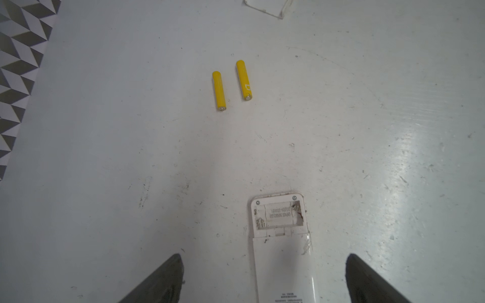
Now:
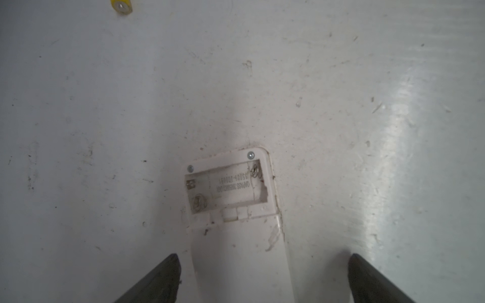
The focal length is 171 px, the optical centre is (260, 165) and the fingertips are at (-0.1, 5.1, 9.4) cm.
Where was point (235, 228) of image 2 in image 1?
[283, 239]
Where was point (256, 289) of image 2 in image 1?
[293, 280]
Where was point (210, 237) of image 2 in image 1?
[268, 244]
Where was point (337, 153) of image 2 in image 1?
[343, 199]
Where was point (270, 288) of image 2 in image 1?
[303, 278]
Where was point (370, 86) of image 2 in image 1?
[361, 164]
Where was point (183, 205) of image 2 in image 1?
[246, 225]
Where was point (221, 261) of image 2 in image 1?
[272, 261]
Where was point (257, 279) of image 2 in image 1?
[294, 273]
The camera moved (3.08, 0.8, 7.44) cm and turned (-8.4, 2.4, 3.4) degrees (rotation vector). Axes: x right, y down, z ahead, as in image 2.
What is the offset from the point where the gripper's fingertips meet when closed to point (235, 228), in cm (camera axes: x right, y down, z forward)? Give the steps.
Same point in image 1: (283, 239)
Lens distortion: small
Corrected for the turn = (283, 239) rotated by (8.4, -2.4, -3.4) degrees = (278, 209)
Parallax in x = 278 − 235 = 43 px
Pixels from centre = 278 − 260 = 18 px
Depth = (focal length × move right − pixels from centre × move ahead) / parallax = (171 × 3.08 − 18 × 7.44) / 43 = (526.68 − 133.92) / 43 = 392.76 / 43 = 9.1 cm
Right of the camera ≈ -1.4 cm
Down from the camera ≈ 3.2 cm
Offset = (right, down, depth) − fingertips = (-1.4, 3.2, 9.1) − (-0.1, 5.1, 9.4) = (-1.3, -1.9, -0.3) cm
Between the fingers? no
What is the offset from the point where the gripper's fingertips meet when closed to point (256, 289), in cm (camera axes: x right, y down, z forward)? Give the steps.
Same point in image 1: (293, 280)
Lens distortion: small, but non-square pixels can throw off triangulation
Depth by eye ≈ 9.6 cm
Right of the camera ≈ -0.3 cm
Down from the camera ≈ 6.5 cm
Offset = (right, down, depth) − fingertips = (-0.3, 6.5, 9.6) − (-0.1, 5.1, 9.4) = (-0.2, 1.4, 0.2) cm
Between the fingers? maybe
